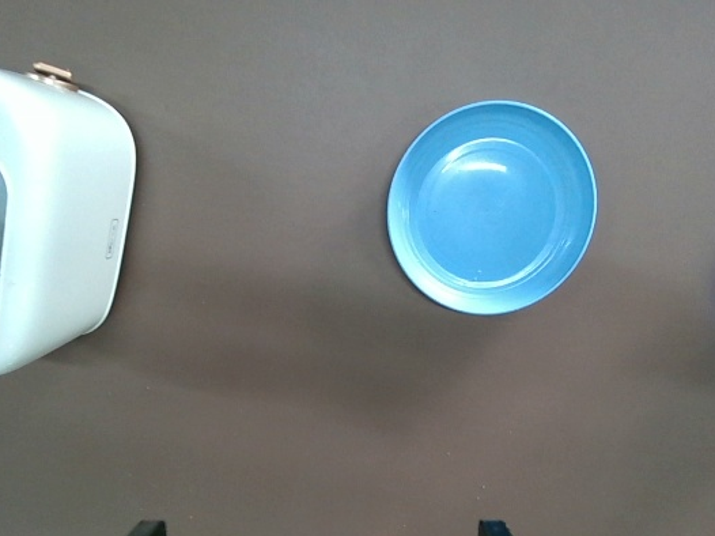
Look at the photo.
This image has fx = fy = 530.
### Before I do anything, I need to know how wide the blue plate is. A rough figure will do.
0.20m.

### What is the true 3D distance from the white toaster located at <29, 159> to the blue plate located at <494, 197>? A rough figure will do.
0.39m.

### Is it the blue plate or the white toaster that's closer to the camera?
The white toaster.

